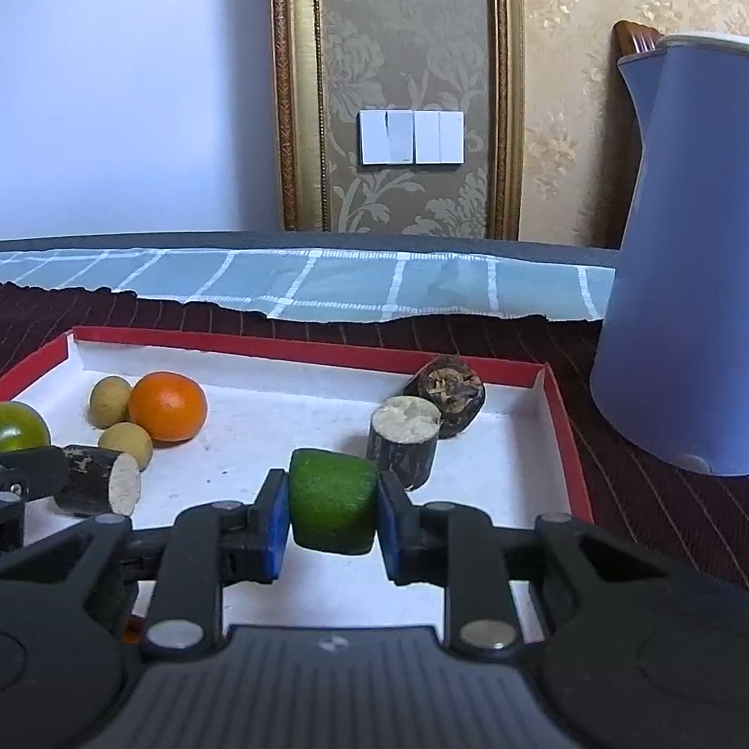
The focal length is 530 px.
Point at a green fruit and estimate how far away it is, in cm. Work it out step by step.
Pixel: (331, 486)
Edges: (329, 551), (334, 452)
Size in the image = √((334 − 329)² + (551 − 452)²) = 99 px
Real size ≈ 2.7 cm
Depth = focal length × real size / size in the image = 530 × 2.7 / 99 = 14.5 cm
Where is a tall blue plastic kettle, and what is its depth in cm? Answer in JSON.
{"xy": [716, 338], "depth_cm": 22.2}
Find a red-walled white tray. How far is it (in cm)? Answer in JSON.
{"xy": [275, 396], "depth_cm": 32.4}
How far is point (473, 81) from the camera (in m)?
0.78
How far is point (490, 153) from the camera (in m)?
0.84
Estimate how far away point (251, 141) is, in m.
0.88
